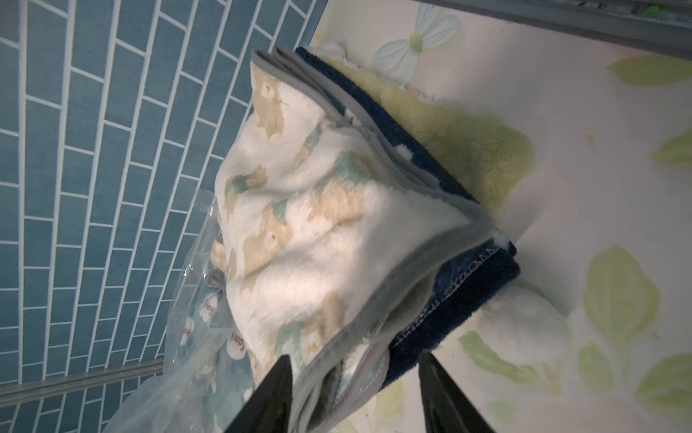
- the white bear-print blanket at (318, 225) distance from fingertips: 90 mm
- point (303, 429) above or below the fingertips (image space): below
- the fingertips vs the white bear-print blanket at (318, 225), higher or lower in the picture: lower
